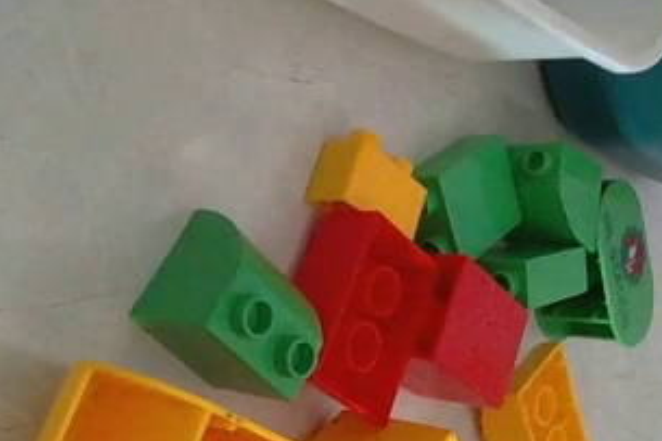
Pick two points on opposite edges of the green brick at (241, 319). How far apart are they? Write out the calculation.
Actual size ≈ 4.3 cm
Edges: (166, 257), (310, 376)
Size in pixels = √((310 - 166)² + (376 - 257)²) = 187 px
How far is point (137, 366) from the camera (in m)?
0.195
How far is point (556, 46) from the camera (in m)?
0.232
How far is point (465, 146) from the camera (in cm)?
28.1
